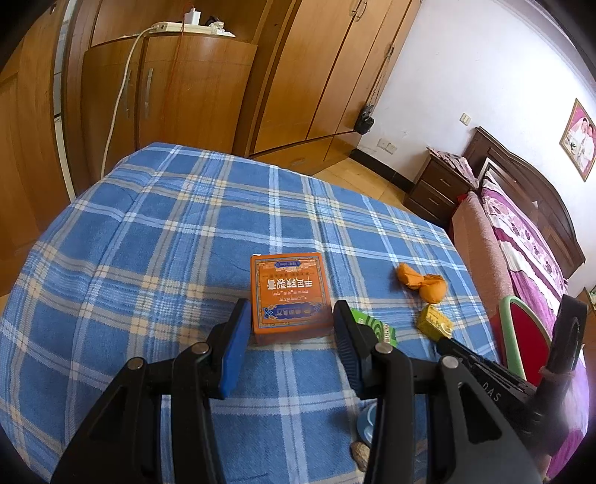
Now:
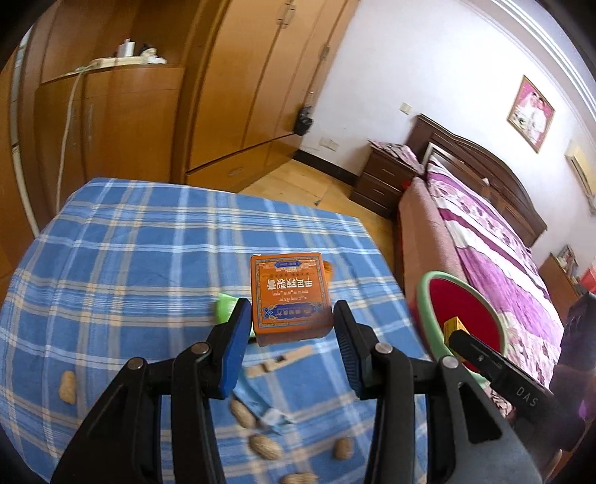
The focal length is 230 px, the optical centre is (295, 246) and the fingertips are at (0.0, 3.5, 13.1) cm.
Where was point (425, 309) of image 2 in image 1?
[510, 336]
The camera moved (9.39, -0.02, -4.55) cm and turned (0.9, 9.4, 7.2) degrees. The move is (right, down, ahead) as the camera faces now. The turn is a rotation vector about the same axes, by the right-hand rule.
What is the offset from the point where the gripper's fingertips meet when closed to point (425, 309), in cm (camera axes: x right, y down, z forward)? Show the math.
In image 1: (510, 336)
Lens distortion: too large to triangulate
Depth ≈ 29.5 cm
Right of the camera ≈ 19.7 cm
Down from the camera ≈ 9.5 cm
From the fingertips = (right, down, depth) − fingertips = (19.7, 9.5, 29.5) − (0.0, 3.5, 13.1) = (19.7, 6.0, 16.4) cm
Would closing now pinch that exact spot? no
